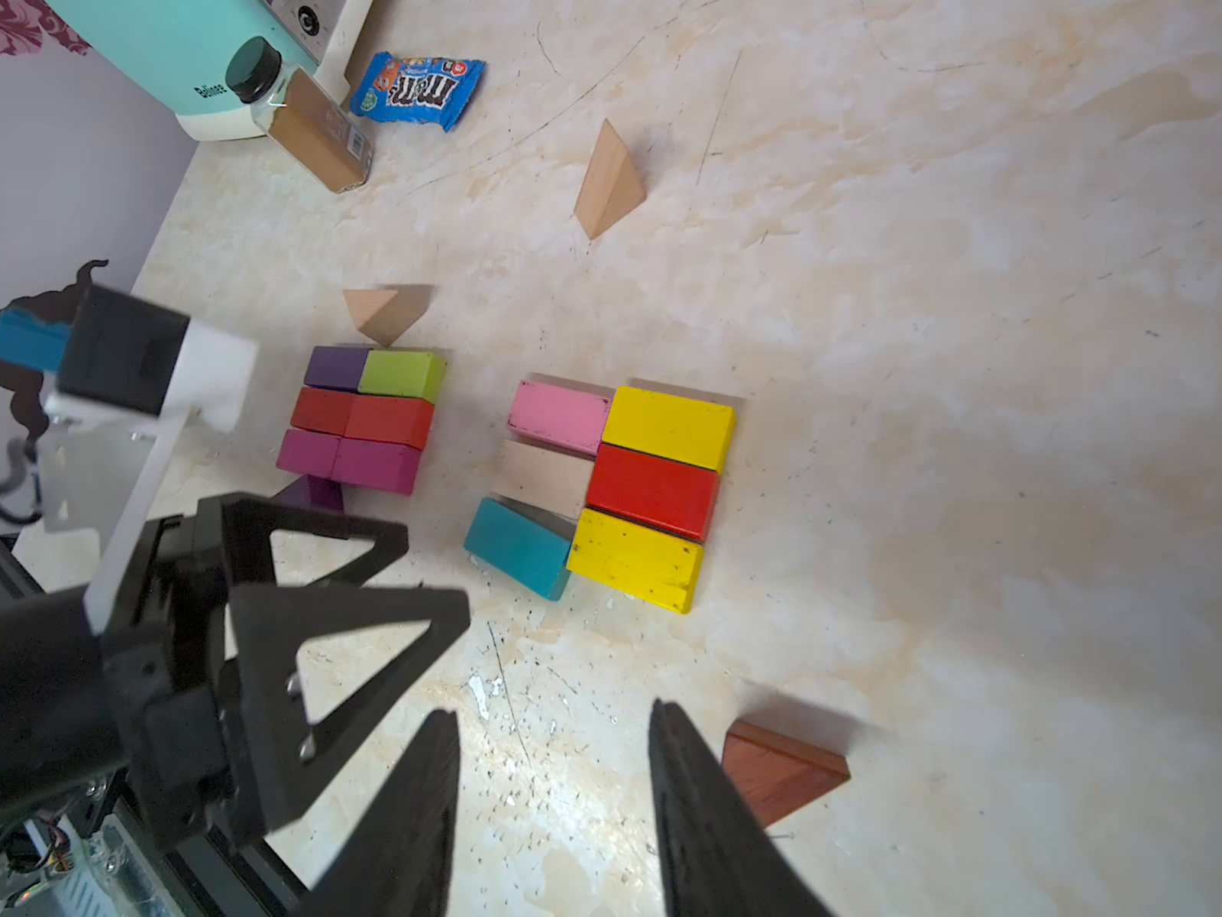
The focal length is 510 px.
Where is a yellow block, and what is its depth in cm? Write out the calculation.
Pixel: (642, 562)
Edge pixels: (574, 540), (696, 581)
Size in pixels = sqrt((696 - 574)^2 + (581 - 540)^2) = 129 px
Physical size: about 6.2 cm
Depth = focal length * physical size / size in pixels = 510 * 6.2 / 129 = 24.5 cm
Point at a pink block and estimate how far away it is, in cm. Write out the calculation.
Pixel: (556, 415)
Edge pixels: (550, 442), (566, 388)
Size in pixels = sqrt((566 - 550)^2 + (442 - 388)^2) = 56 px
Physical size: about 3.0 cm
Depth = focal length * physical size / size in pixels = 510 * 3.0 / 56 = 27.3 cm
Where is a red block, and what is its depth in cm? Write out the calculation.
Pixel: (657, 491)
Edge pixels: (591, 475), (712, 508)
Size in pixels = sqrt((712 - 591)^2 + (508 - 475)^2) = 125 px
Physical size: about 6.2 cm
Depth = focal length * physical size / size in pixels = 510 * 6.2 / 125 = 25.3 cm
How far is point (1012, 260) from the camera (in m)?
0.23
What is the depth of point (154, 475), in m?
0.15
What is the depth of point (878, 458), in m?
0.23
